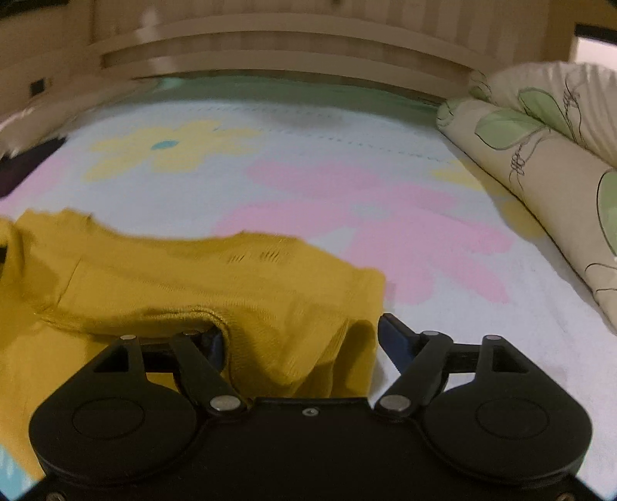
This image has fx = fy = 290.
1. depth from camera for the spot at pixel (158, 459)
37 mm
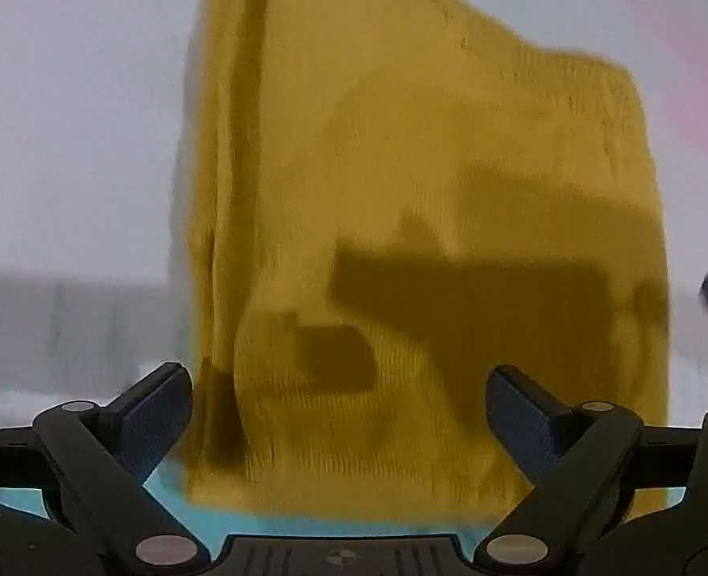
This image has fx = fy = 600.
2. depth from camera for the folded mustard-yellow knit garment at (418, 217)
217 mm
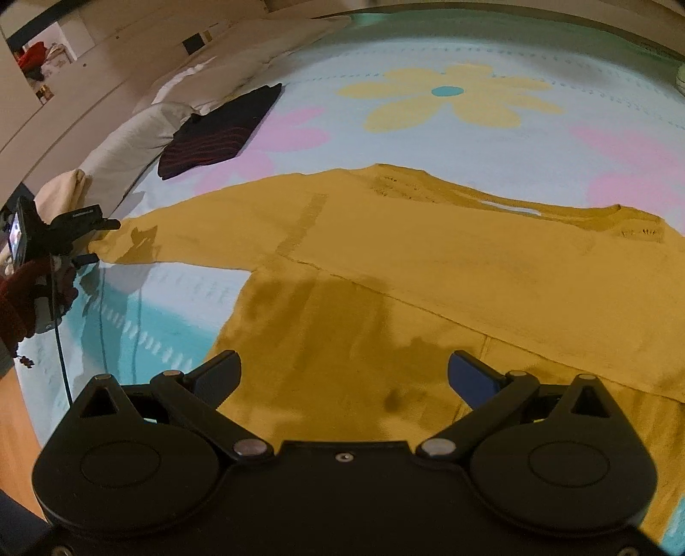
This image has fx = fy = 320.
3. depth from camera for the spot at pixel (334, 252)
269 mm
